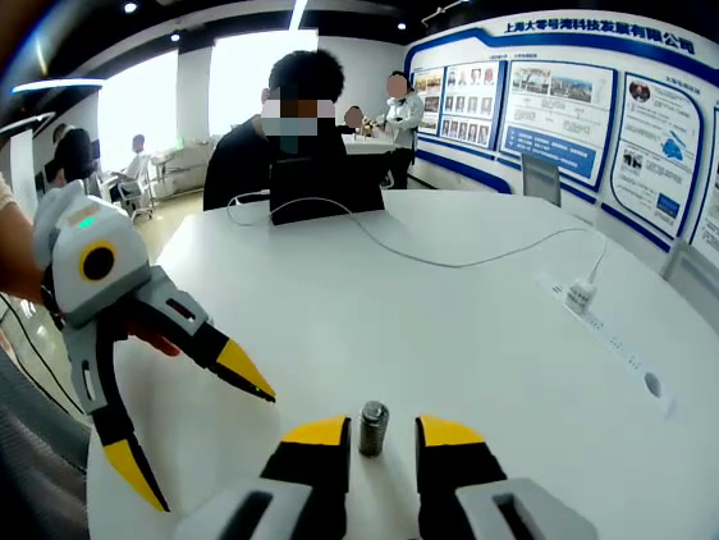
| the point at [384, 352] depth from viewpoint | 231 millimetres |
| extra depth of the point at [250, 302] over the point at [211, 375] | 89 millimetres |
| depth of the end pin at [372, 415] | 122 millimetres |
| deeper of the point at [284, 311] and the point at [166, 233] | The point at [166, 233] |
| the point at [439, 87] camera depth | 2921 millimetres |
| distance from camera to the point at [444, 178] | 3298 millimetres |
